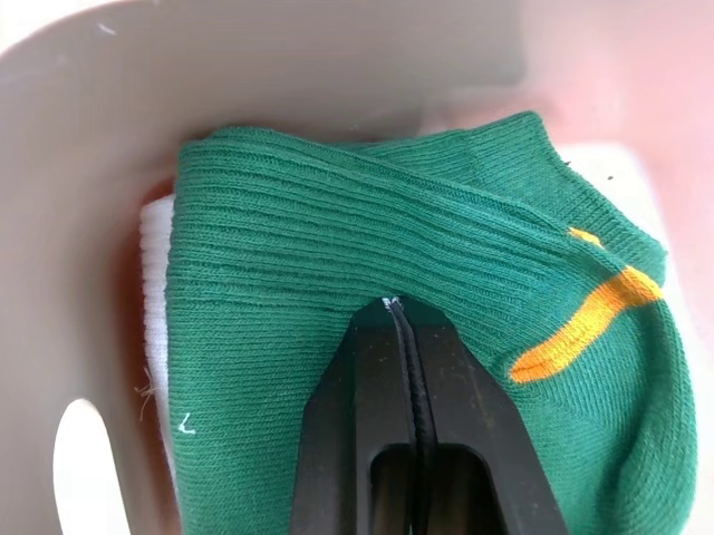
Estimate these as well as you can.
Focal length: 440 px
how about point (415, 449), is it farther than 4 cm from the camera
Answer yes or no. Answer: yes
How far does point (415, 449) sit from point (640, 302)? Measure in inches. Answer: It's about 3.1 in.
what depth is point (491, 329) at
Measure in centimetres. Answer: Looks like 10.0 cm.
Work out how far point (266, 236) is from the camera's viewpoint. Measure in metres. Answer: It's 0.086 m away.
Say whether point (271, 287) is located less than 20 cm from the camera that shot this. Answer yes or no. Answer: yes
